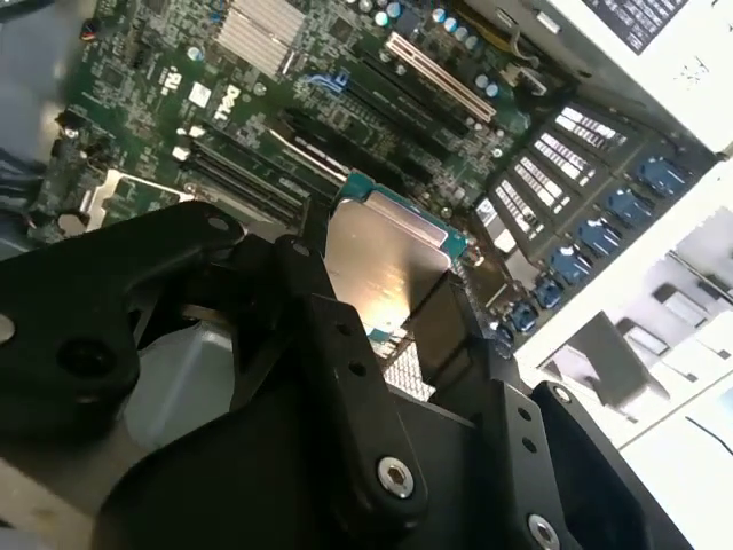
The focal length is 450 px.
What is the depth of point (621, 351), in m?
0.33
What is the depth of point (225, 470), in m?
0.06
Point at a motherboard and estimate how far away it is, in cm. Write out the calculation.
Location: (245, 105)
Edge pixels: (57, 120), (540, 120)
Size in the image = 540 - 57 = 483 px
Real size ≈ 33.7 cm
Distance = focal length × real size / size in the image = 450 × 33.7 / 483 = 31.4 cm
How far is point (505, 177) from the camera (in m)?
0.33
